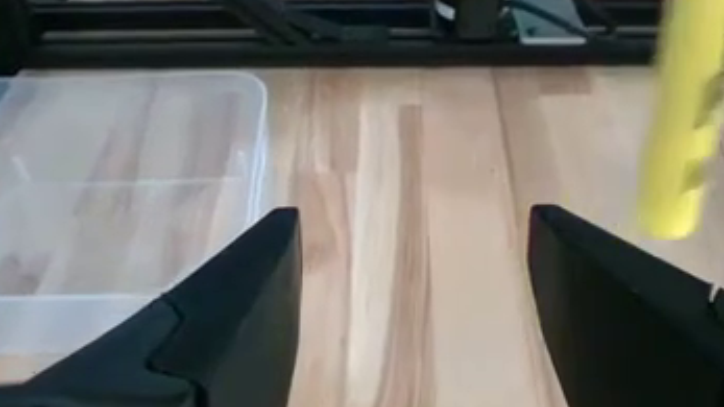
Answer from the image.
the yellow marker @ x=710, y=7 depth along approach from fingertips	0.062 m
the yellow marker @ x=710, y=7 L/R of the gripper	right
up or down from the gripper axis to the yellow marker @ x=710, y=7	up
